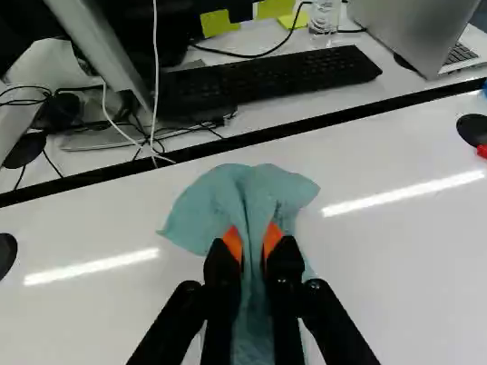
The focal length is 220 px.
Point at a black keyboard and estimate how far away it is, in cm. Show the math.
Pixel: (215, 87)
Edge pixels: (160, 96), (375, 64)
Size in pixels = sqrt((375 - 160)^2 + (96 - 64)^2) = 217 px
True size ≈ 42.5 cm
Depth = focal length * true size / size in pixels = 220 * 42.5 / 217 = 43.1 cm
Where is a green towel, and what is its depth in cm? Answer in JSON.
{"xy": [243, 196], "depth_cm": 17.1}
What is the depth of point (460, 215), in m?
0.299
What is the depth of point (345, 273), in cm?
27.4
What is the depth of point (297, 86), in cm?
41.8
